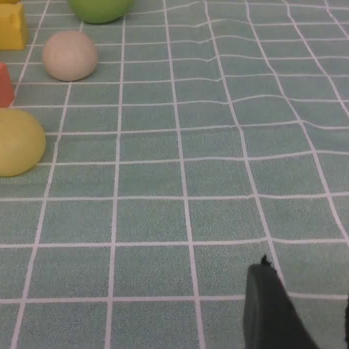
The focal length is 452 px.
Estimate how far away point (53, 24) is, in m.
0.525
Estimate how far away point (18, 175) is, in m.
0.330
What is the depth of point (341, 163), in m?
0.324
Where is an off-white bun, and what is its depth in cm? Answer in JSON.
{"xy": [70, 54], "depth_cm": 41.2}
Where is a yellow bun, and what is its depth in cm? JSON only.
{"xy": [5, 142], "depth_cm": 31.6}
